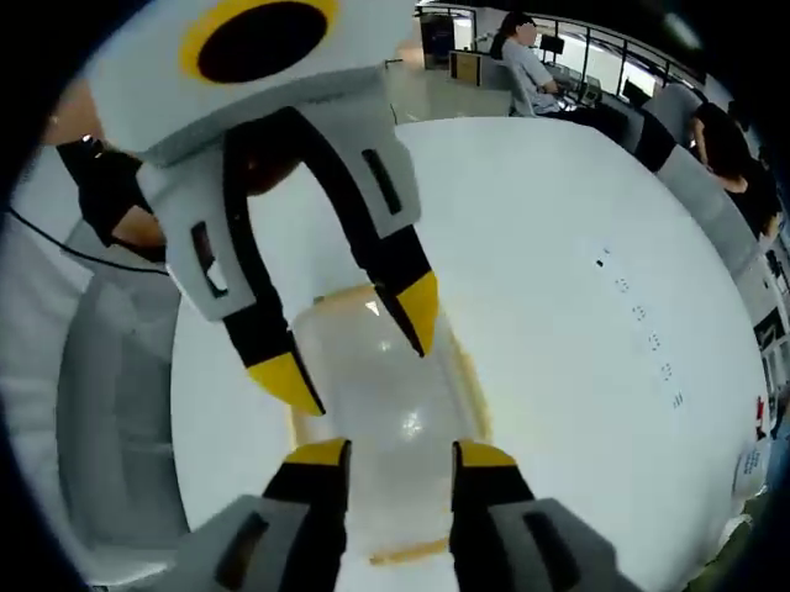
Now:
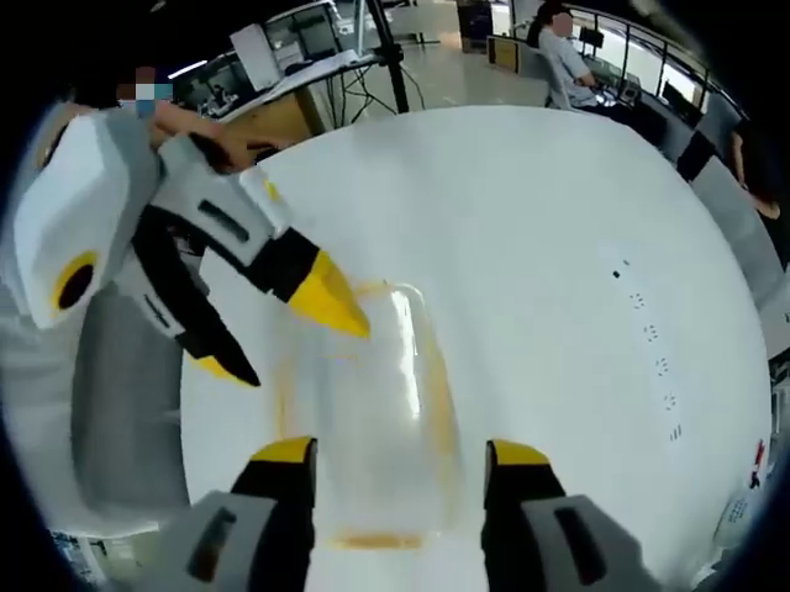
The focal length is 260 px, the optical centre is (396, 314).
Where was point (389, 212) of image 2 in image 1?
hidden
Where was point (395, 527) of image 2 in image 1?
[430, 532]
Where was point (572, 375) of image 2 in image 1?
[574, 357]
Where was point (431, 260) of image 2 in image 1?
hidden
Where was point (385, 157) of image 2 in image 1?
hidden
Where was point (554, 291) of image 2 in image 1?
[546, 284]
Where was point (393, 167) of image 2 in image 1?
hidden
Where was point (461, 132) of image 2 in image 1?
[438, 145]
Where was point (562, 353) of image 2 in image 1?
[562, 338]
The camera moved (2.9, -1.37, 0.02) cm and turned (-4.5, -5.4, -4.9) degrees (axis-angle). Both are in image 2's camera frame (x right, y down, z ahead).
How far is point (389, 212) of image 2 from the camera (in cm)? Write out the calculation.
In image 1: hidden, so can't triangulate
Estimated depth ≈ 30.6 cm
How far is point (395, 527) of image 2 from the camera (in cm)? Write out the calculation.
In image 1: (430, 532)
Lens distortion: too large to triangulate
Estimated depth ≈ 16.7 cm
